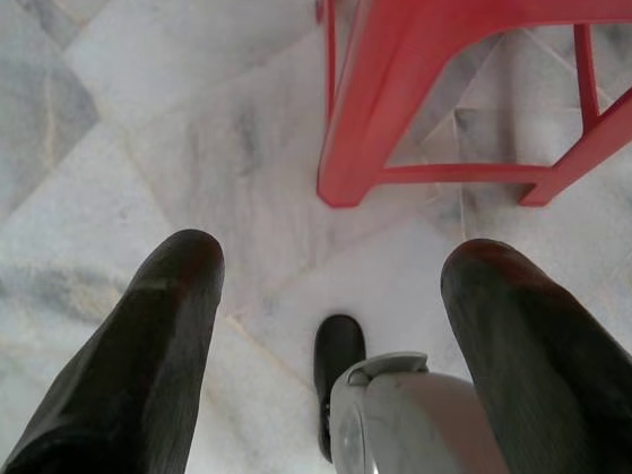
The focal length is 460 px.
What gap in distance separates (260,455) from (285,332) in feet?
0.563

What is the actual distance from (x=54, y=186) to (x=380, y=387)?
0.602 m

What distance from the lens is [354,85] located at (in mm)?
359

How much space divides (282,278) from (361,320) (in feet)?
0.413

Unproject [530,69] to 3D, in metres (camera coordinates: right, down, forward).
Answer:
(0.320, -0.250, 0.696)

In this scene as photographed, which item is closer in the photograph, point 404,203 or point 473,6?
point 473,6

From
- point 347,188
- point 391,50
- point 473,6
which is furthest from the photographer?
point 347,188

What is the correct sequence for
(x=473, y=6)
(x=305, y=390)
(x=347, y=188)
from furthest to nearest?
1. (x=305, y=390)
2. (x=347, y=188)
3. (x=473, y=6)

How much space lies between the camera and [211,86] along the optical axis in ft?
2.293

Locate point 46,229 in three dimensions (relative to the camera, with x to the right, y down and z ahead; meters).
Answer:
(-0.403, -0.011, 0.675)

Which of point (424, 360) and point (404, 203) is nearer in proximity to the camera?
point (424, 360)

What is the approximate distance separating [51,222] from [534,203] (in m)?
0.705

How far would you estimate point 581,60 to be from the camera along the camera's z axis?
569 millimetres

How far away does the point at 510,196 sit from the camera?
67.2 centimetres

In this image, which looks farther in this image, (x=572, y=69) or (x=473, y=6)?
(x=572, y=69)

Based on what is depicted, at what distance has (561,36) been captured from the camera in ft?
2.318

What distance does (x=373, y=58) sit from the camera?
312 millimetres

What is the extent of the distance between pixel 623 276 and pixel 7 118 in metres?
0.950

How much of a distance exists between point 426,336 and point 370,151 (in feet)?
1.010

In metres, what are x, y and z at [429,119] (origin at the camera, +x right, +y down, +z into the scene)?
(0.167, -0.173, 0.688)

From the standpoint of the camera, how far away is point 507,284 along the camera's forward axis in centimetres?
8.3

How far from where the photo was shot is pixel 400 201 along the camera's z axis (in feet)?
2.190

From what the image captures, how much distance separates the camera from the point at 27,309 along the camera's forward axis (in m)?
0.660
